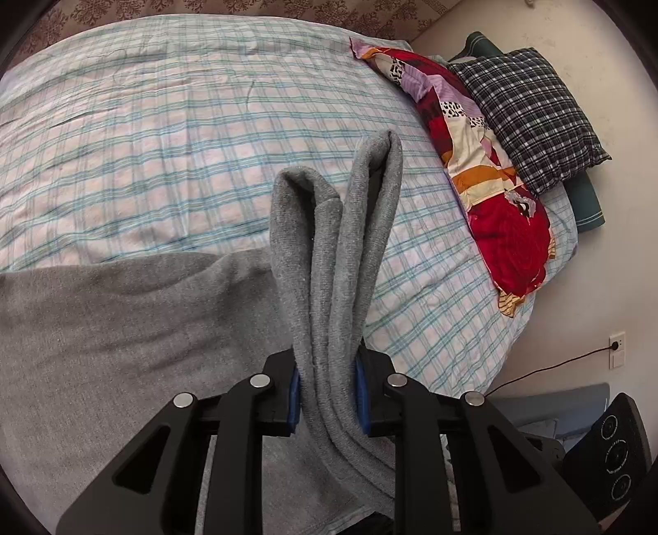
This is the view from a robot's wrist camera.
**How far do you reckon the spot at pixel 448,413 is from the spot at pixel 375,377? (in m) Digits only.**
0.029

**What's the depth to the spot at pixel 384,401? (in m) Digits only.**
0.072

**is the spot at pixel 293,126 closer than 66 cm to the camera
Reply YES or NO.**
YES

